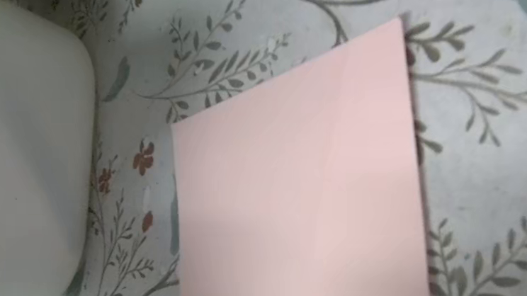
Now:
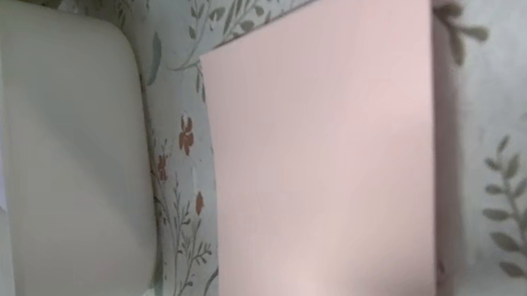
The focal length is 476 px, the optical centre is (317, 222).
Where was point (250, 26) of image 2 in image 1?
[239, 84]
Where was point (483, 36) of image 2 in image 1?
[438, 150]
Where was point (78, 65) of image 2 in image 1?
[43, 68]
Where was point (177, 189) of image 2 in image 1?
[121, 204]
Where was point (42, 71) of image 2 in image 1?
[8, 66]
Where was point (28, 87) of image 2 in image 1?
out of view
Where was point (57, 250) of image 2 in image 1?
out of view
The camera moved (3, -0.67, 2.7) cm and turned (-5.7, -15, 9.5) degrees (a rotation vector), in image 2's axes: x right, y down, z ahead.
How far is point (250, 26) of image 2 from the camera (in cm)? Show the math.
Match in image 1: (239, 84)
Lens distortion: small, but non-square pixels can throw off triangulation
Depth ~ 15.4 cm
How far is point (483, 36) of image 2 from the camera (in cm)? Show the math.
Match in image 1: (438, 150)
Lens distortion: small, but non-square pixels can throw off triangulation
Depth ~ 8.7 cm
